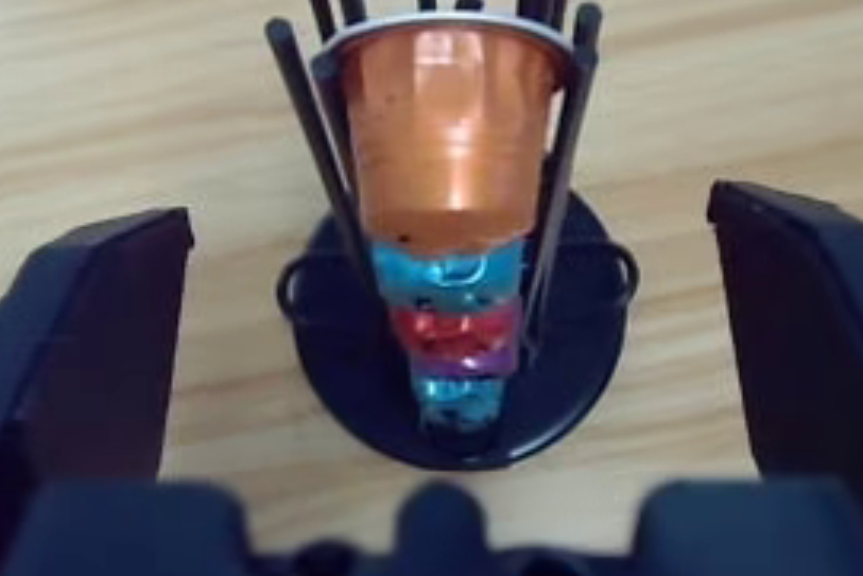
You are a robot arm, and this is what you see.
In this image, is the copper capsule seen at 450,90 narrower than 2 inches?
yes
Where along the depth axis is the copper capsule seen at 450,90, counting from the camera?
4.7 inches
